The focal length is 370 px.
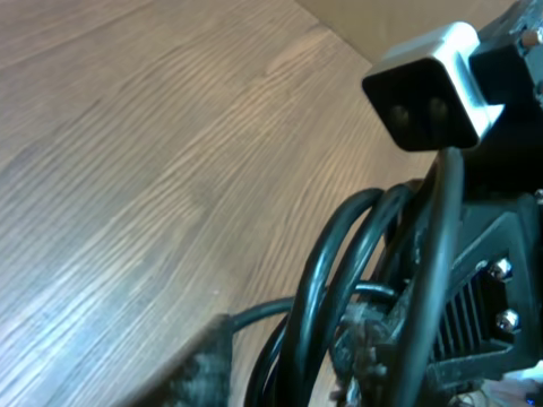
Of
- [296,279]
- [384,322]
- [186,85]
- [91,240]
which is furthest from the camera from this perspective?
[186,85]

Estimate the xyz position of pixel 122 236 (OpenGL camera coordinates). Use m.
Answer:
(-0.161, -0.036, -0.415)

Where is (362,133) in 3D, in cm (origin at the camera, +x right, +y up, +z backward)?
(16.8, 12.8, -66.6)

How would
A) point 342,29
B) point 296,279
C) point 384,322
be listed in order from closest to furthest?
point 384,322
point 296,279
point 342,29

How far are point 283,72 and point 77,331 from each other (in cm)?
50.2

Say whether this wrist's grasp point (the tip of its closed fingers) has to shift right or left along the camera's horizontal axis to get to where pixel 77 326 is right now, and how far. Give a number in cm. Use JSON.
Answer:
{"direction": "left", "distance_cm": 19.0}

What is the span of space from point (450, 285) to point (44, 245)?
388 millimetres

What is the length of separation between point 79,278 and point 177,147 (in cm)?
19.9

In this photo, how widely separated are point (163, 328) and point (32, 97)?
307 mm

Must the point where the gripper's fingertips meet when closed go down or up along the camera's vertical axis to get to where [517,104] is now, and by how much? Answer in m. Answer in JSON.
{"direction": "up", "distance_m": 0.070}

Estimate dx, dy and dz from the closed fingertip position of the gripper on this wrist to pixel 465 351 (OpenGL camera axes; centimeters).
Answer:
(6.2, -1.9, -3.0)

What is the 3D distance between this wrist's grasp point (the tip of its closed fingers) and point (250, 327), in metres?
0.348

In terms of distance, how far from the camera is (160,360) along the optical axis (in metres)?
0.374

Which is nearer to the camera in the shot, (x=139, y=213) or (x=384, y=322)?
(x=384, y=322)

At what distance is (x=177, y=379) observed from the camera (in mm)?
63

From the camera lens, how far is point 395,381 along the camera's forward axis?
6.0 centimetres

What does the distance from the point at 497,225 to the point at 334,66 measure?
674mm

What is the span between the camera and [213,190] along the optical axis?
1.600ft

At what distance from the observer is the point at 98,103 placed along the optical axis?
47.8 centimetres

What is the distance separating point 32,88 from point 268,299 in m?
0.374

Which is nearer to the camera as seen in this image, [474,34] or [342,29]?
[474,34]

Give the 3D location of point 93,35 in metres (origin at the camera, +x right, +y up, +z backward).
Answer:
(-0.243, 0.231, -0.523)

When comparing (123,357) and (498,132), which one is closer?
(498,132)

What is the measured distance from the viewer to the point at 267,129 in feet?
1.886

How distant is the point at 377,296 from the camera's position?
0.387 feet

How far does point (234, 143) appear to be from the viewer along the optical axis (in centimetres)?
53.7

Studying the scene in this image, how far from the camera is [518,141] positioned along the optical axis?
0.442 ft
